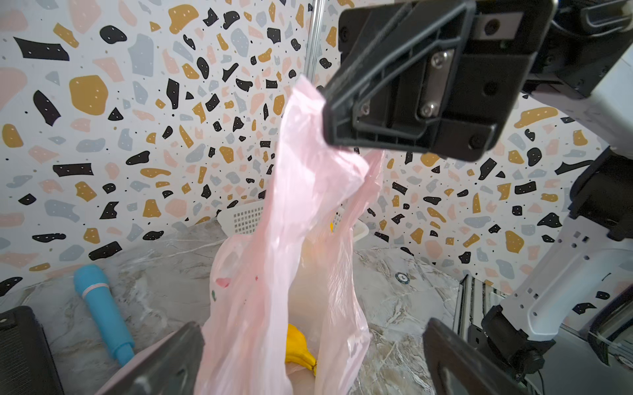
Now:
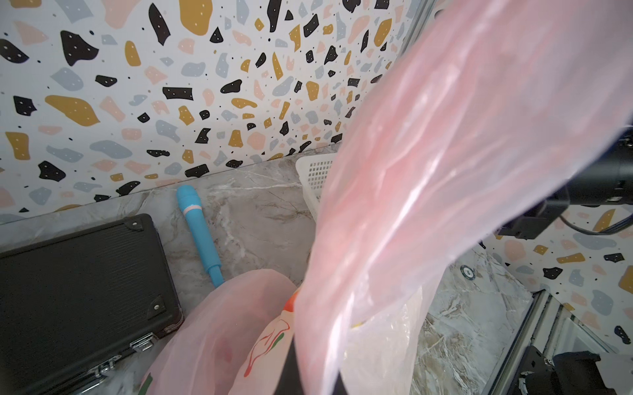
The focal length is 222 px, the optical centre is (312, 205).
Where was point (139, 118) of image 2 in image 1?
[22, 200]
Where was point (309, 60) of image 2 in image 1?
[217, 129]
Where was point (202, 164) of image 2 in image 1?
[112, 241]
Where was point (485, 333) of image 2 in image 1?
hidden
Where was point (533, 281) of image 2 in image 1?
[457, 270]
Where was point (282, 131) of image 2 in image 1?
[204, 195]
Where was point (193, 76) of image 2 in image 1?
[91, 152]
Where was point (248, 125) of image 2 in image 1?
[164, 193]
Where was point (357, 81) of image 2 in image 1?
[268, 143]
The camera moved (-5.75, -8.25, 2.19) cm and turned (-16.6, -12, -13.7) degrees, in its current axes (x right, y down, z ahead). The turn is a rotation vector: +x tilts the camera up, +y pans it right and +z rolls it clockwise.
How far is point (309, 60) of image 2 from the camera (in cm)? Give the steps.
In image 1: (217, 129)
Lens distortion: small, but non-square pixels can throw off triangulation
Estimated depth ≈ 55.7 cm
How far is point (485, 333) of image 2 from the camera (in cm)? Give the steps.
In image 1: hidden, so can't triangulate
Estimated depth ≈ 50.7 cm
